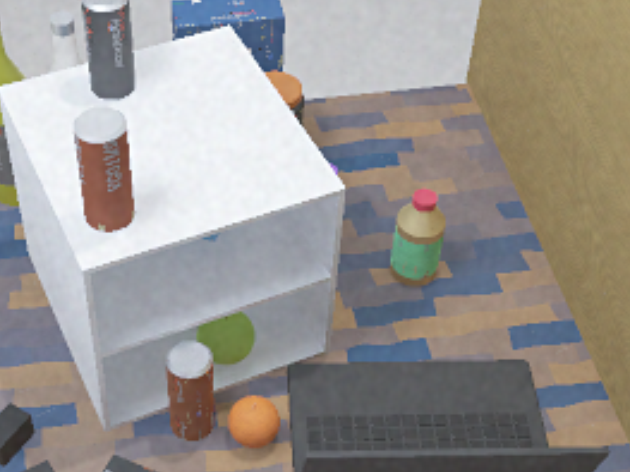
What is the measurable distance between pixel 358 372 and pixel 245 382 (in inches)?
5.50

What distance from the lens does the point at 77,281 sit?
1.236 m

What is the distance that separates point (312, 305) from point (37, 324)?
35.8cm

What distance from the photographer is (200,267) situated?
138.6cm

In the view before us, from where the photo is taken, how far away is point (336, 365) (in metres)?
1.470

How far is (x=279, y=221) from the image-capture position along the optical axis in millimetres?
1443

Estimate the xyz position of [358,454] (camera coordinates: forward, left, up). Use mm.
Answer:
(1174, -42, -217)

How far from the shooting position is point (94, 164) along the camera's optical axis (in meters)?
1.146

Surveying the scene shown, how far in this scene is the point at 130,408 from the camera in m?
1.413

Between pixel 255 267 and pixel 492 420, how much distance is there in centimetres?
33.8

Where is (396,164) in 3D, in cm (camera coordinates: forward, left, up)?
(174.4, -11.8, 10.5)

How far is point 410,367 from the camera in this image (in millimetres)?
1474

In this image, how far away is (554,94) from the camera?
1.541m

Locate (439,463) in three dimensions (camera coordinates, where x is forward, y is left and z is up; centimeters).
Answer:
(120.0, -12.5, -23.0)

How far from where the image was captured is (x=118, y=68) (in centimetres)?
133.0
